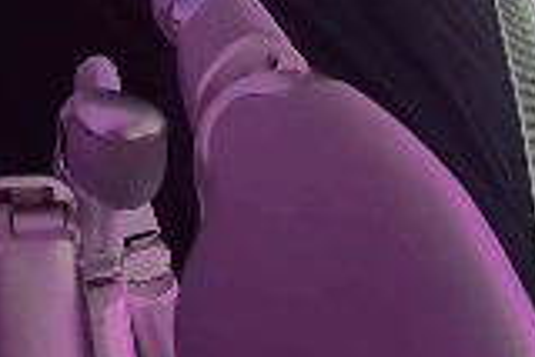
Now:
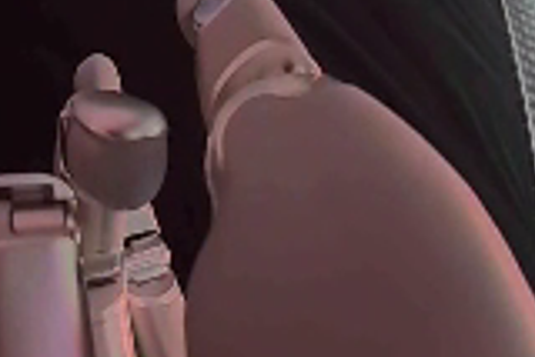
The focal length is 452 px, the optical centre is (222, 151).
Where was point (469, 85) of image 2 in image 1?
[461, 83]
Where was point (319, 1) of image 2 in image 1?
out of view
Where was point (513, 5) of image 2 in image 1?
[506, 7]
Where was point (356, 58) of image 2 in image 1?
[346, 53]
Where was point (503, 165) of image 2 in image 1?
[496, 166]
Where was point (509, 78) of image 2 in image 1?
[502, 77]
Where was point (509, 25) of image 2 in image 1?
[502, 23]
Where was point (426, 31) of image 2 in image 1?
[417, 29]
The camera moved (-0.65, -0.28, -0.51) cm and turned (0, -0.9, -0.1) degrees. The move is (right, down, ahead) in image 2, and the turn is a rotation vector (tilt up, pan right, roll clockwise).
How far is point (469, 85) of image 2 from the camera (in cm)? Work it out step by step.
Same point in image 1: (461, 83)
Lens distortion: too large to triangulate
Depth by eye ≈ 133.2 cm
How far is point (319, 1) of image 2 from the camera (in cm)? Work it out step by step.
Same point in image 1: out of view, so can't triangulate
Depth by eye ≈ 99.5 cm
